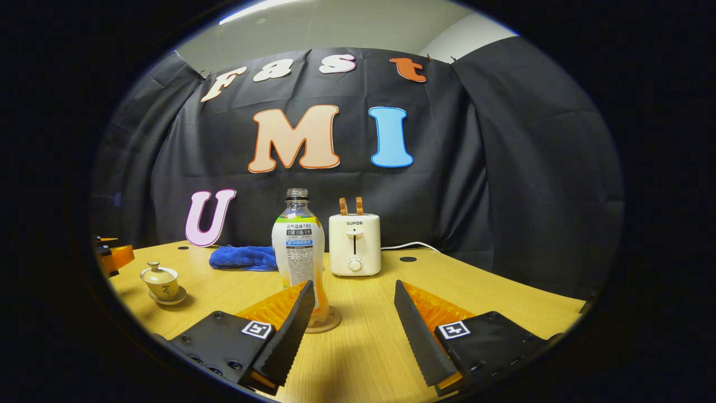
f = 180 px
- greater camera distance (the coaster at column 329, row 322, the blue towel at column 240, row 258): blue towel
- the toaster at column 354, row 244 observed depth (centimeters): 41.1
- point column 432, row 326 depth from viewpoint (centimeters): 7.3
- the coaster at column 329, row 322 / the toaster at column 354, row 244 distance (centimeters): 22.1
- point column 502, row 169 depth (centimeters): 55.4
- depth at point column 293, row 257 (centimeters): 17.9
